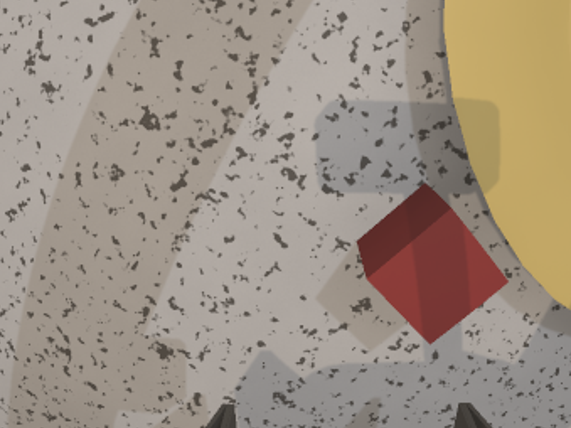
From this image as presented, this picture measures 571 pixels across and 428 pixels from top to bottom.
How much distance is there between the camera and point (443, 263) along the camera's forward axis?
0.419 ft

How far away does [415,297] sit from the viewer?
0.13 metres

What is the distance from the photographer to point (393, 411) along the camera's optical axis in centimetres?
18.3

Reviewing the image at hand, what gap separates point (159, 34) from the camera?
14.3cm

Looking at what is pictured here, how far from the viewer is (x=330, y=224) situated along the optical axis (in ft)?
0.52

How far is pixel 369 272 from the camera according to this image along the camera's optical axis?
13.2 cm

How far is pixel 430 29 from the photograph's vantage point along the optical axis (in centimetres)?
13.8

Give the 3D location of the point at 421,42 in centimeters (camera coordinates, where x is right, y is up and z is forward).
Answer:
(4.4, 5.7, 14.0)

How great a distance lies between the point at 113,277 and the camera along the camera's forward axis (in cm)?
17.0

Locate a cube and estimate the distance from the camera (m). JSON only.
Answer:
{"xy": [428, 263], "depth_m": 0.128}
